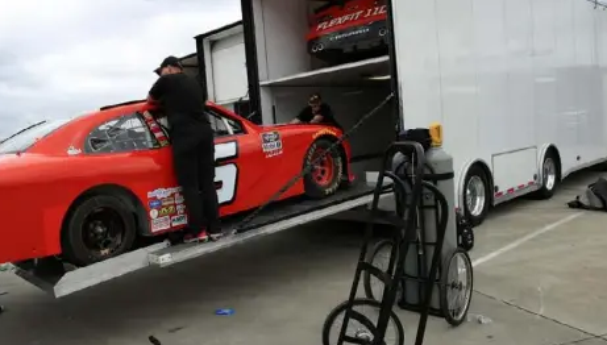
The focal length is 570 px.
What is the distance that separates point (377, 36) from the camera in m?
6.67

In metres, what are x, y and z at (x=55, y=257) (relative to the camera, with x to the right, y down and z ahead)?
(-1.96, 0.67, 4.35)

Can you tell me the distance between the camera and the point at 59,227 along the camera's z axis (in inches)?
156

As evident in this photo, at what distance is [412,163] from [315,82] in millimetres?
4218

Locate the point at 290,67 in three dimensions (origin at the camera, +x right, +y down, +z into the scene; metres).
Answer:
(-0.19, -1.43, 7.74)

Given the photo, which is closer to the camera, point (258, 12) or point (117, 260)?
point (117, 260)

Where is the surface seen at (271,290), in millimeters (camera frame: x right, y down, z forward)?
(-320, 1175, 5643)

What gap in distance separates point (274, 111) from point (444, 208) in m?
4.60

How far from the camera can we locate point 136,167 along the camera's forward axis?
4419 mm

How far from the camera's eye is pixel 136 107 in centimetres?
475

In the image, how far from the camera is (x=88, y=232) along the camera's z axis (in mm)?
4224

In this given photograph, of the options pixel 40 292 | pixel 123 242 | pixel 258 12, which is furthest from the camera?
pixel 258 12

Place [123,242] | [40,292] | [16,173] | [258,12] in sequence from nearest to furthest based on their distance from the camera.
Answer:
[16,173] → [123,242] → [40,292] → [258,12]

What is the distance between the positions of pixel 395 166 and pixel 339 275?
2.13 meters

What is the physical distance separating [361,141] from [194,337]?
189 inches

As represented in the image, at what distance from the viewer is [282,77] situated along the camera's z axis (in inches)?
301

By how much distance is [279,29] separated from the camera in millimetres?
7591

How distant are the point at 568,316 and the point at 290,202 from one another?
2.79 metres

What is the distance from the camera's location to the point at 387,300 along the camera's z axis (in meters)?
2.96

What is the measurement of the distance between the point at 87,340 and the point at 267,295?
1723mm

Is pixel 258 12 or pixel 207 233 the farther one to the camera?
pixel 258 12

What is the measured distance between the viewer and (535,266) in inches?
235

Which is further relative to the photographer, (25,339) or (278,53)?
(278,53)
